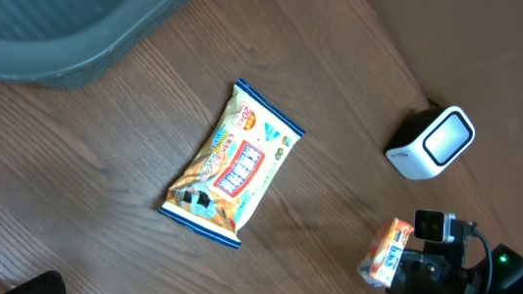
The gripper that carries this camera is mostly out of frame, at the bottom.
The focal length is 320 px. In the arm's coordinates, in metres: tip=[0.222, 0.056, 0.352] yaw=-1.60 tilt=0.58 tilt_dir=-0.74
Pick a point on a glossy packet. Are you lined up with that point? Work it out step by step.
Glossy packet: pixel (216, 194)
Going straight down, the gripper lands at: (119, 194)
Error right in the picture ~ 0.130 m
Error up in the picture ~ 0.000 m
Picture right, in the arm's axes = (cos(yaw), sin(yaw)) = (cos(-1.60), sin(-1.60)) = (-0.029, -1.000)
Picture up, in the arm's axes = (-sin(yaw), cos(yaw)) = (1.000, -0.029)
Move = error right * picture right + error up * picture up = 0.130 * (-0.029, -1.000) + 0.000 * (1.000, -0.029) = (-0.004, -0.130) m
New position = tip + move = (0.222, 0.056) + (-0.004, -0.130) = (0.218, -0.074) m
Length of the move = sqrt((-0.004)**2 + (-0.130)**2) = 0.130 m
Lined up (within 0.02 m)? 0.130 >= 0.02, so no
